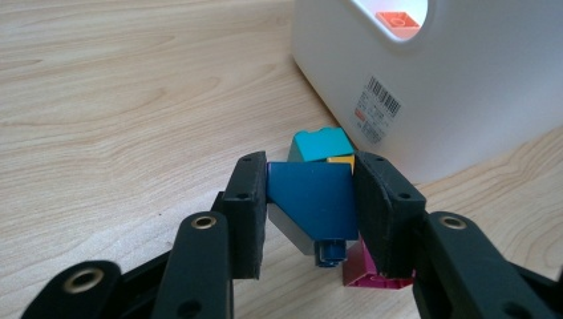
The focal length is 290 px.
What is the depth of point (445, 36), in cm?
11.2
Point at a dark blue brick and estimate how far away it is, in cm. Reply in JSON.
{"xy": [312, 200], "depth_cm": 10.4}
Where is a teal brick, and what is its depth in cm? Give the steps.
Pixel: (320, 142)
Opposite edges: (291, 148), (348, 139)
Span in the image = √((348 - 291)² + (148 - 139)²) = 58 px
True span ≈ 3.4 cm
Distance = focal length × true span / span in the image = 290 × 3.4 / 58 = 17.0 cm
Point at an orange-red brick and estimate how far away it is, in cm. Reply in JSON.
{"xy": [397, 19], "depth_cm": 26.6}
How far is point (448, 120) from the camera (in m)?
0.133
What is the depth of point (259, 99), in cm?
22.3
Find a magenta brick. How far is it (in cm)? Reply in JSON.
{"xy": [368, 273], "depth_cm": 12.6}
